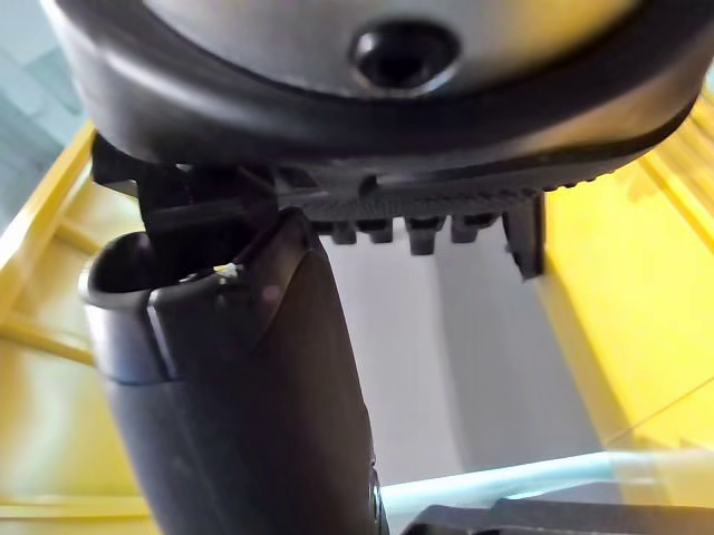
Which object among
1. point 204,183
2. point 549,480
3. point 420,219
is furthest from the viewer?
point 549,480

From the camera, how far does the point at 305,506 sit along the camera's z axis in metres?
0.06

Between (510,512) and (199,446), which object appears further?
(510,512)

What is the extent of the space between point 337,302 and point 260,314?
0.088ft

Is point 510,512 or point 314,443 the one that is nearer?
point 314,443

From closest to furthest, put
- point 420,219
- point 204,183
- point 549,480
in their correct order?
point 204,183
point 420,219
point 549,480

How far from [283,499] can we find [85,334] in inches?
5.35

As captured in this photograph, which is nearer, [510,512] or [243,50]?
[243,50]

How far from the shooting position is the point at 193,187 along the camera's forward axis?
0.208 ft

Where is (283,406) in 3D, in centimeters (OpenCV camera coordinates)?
(-1.4, 2.3, 5.9)

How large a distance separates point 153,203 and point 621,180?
17.5 centimetres

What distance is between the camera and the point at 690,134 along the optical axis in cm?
12.1

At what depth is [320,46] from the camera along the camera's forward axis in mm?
44

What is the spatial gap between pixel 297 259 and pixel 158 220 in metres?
0.03

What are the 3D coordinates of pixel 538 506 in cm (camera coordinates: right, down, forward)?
(5.7, 7.6, 11.0)

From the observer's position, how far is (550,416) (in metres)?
0.15

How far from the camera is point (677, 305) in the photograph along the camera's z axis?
13.3cm

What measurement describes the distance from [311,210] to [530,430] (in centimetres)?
13.7

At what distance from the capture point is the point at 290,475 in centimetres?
6.1

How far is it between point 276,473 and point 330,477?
14 millimetres

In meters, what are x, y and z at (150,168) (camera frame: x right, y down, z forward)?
(-0.041, -0.020, 0.064)

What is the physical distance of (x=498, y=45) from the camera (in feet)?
0.15

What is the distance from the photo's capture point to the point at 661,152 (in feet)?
0.43
